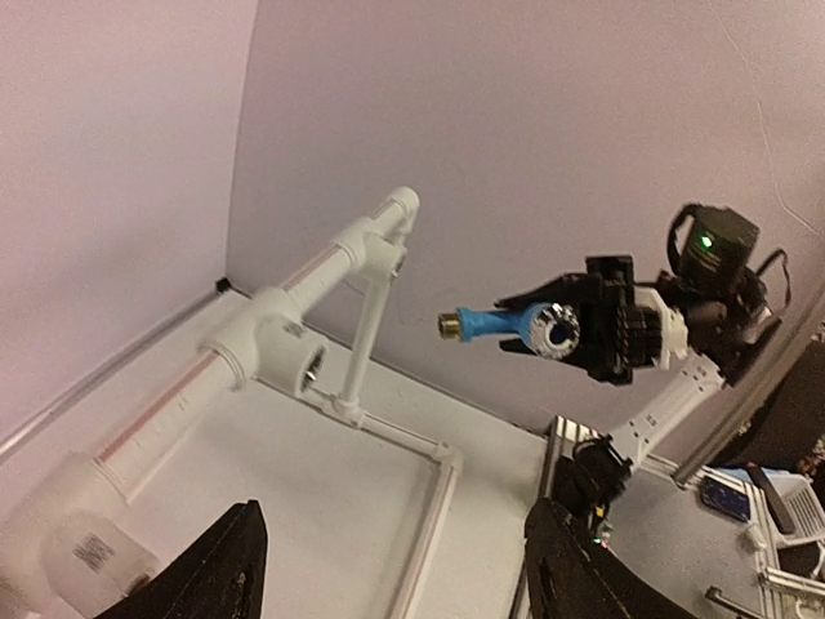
Lateral offset direction of the white pipe at (138,448) relative to the TCP: left or right?
Left.
what's the forward distance to the white pipe at (138,448) from the fingertips along the tool axis
Answer in inches.
2.1 inches.
